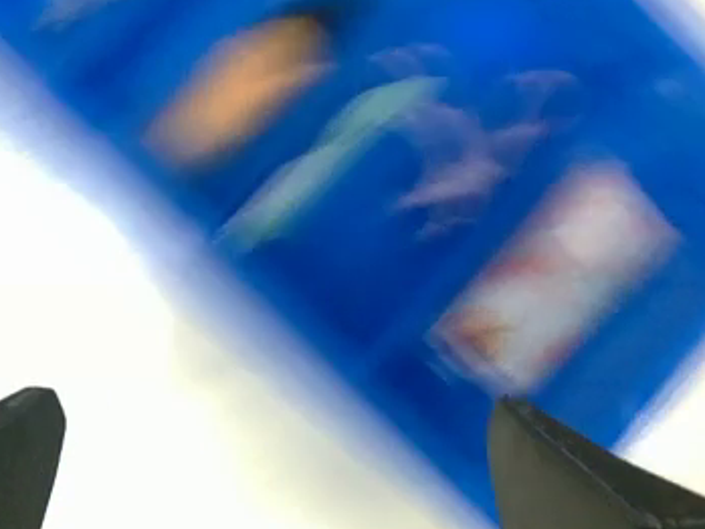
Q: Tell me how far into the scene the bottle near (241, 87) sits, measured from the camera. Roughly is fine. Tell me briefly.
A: About 355 mm from the camera.
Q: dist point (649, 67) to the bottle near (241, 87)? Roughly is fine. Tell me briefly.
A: It comes to 189 mm.
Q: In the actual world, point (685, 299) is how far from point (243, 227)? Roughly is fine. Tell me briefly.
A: roughly 200 mm
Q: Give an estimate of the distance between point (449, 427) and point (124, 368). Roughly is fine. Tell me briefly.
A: That's roughly 153 mm.
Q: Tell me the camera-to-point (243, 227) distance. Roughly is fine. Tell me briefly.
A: Point (243, 227) sits about 364 mm away.
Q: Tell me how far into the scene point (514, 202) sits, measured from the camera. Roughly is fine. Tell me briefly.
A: Looks like 390 mm.
